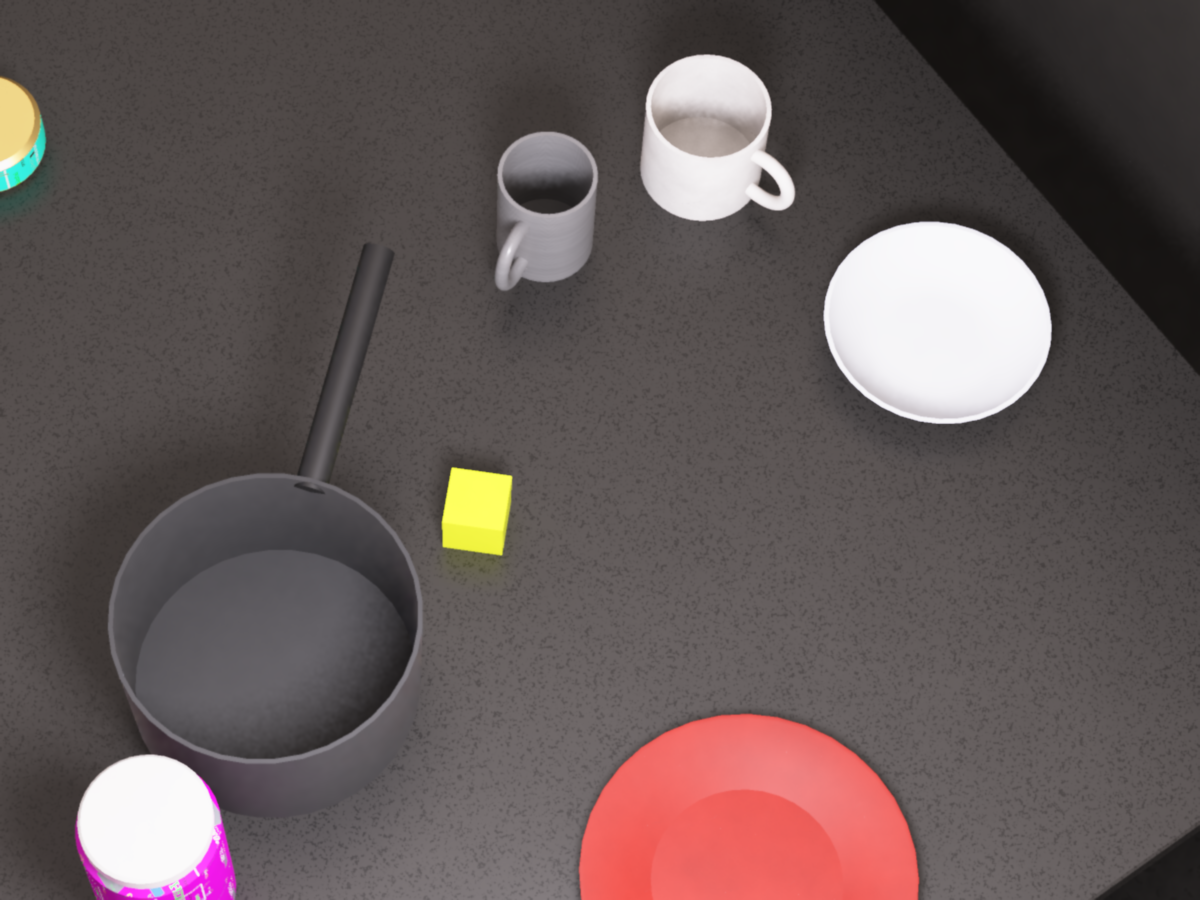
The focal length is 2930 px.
Prompt: Estimate the distance that separates the surface at (895, 878) and the bowl at (937, 322). A rough figure will do. Tell me briefly.
Response: 0.4 m

Prompt: Which is nearest the camera out of the surface at (979, 16) and the cube at (477, 511)? Tell me briefly.
Response: That would be the cube at (477, 511).

Prompt: Could you tell me how far apart the cube at (477, 511) and the mug at (544, 189) really are? A rough figure will do. Tell me briefly.
Response: Roughly 0.3 m in a straight line.

Prompt: Camera-to-bowl at (937, 322) range? A rough figure will do. Tell me briefly.
Response: 2.1 m, roughly.

Prompt: Depth estimate for the mug at (544, 189), please. A rough figure will do. Tell me briefly.
Response: It's about 2.1 m away.

Prompt: What's the camera's distance to the surface at (858, 85)? A rough figure will do. Tell me briefly.
Response: Depth: 2.2 m.

